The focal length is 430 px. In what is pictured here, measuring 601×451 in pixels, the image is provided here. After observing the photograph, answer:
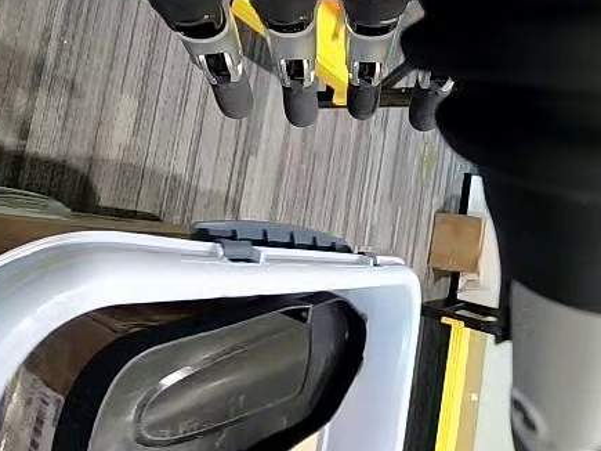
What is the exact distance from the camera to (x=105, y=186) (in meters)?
0.618

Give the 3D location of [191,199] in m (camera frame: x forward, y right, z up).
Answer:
(0.722, -0.178, 0.043)

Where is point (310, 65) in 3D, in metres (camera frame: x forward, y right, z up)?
(0.166, 0.004, 0.062)

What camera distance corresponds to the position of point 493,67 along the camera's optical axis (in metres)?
0.051

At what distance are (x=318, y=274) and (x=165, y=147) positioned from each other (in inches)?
18.19

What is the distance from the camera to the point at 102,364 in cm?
23.5

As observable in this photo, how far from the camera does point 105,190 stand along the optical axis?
61.8 centimetres

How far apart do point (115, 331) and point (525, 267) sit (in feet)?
0.775

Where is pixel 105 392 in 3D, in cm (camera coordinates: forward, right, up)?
(22.5, -9.6, -8.3)

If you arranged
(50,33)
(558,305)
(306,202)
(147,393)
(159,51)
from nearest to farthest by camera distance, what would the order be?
(558,305)
(147,393)
(50,33)
(159,51)
(306,202)

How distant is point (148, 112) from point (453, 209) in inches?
56.00

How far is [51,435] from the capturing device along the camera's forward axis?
0.772ft

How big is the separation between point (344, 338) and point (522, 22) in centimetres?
42.2

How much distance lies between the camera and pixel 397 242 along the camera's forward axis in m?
1.353

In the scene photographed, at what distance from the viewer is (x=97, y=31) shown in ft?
1.950

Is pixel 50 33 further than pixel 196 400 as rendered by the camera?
Yes

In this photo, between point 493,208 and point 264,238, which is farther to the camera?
point 264,238

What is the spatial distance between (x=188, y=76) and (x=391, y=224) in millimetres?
802

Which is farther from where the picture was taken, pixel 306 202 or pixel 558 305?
pixel 306 202

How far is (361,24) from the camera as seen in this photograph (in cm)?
13.5

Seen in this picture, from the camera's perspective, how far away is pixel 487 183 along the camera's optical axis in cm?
6.2

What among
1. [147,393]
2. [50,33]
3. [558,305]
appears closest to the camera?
[558,305]

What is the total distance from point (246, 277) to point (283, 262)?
0.039 meters
